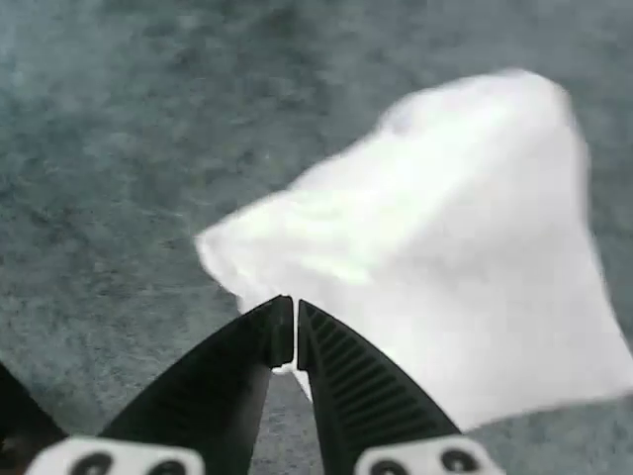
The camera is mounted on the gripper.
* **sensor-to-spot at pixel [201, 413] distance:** 0.086 meters
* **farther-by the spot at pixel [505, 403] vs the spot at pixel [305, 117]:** 0.048 meters
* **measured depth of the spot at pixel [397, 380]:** 0.098 meters
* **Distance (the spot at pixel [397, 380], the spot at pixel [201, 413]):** 0.041 meters
